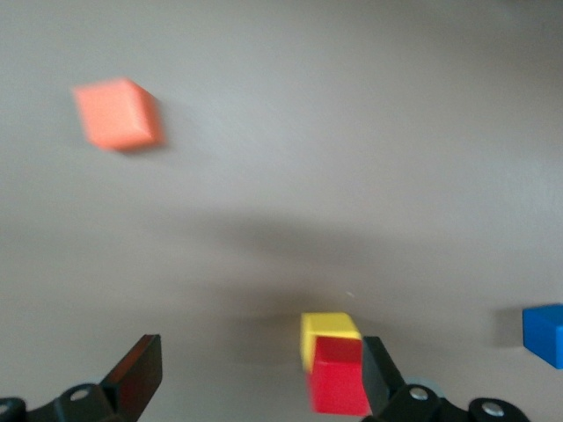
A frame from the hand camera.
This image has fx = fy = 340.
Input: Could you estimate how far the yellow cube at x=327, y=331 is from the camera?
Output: 340 millimetres
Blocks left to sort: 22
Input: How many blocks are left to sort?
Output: There are 22 blocks left to sort.
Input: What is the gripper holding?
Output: It isn't gripping anything, though a red block is right beside its right finger.
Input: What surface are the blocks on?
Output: They are on a plain, smooth grey surface.
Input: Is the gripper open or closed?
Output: Open
